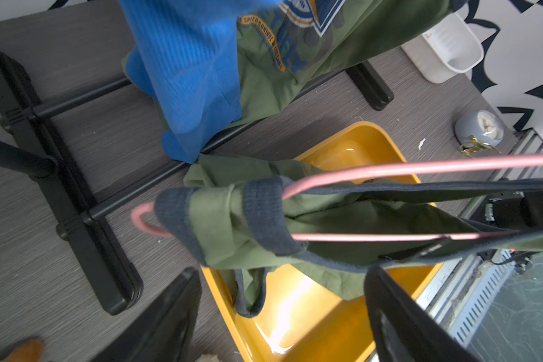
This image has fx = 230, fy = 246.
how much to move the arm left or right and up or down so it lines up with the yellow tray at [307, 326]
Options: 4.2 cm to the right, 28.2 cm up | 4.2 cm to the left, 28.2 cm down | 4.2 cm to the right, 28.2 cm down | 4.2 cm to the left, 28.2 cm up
4.2 cm to the right, 28.2 cm down
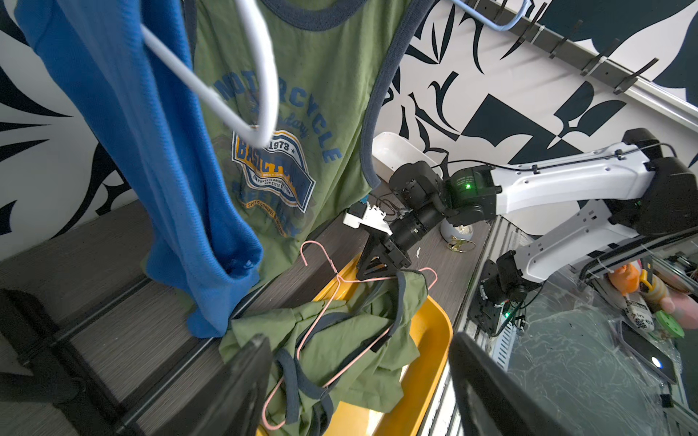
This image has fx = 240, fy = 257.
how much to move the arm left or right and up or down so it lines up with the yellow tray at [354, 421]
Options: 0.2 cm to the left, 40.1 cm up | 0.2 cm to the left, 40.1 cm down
0.2 cm to the left, 40.1 cm down
